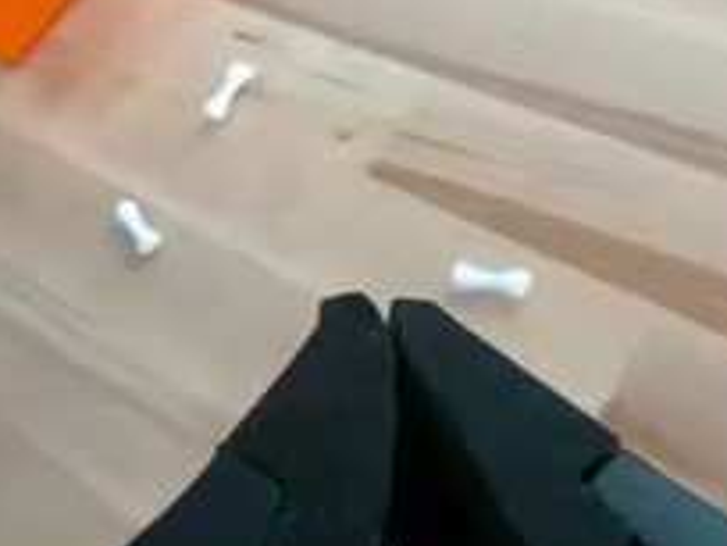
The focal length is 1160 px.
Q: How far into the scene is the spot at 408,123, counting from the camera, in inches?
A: Estimated at 15.6 in.
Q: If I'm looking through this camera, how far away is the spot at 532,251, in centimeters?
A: The camera is 35.5 cm from the spot at 532,251.
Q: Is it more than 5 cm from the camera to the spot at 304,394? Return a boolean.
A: true
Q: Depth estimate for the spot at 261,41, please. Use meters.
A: Depth: 0.442 m.
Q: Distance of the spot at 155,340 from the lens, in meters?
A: Close to 0.394 m.
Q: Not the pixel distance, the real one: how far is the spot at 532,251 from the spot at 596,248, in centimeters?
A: Roughly 1.9 cm.
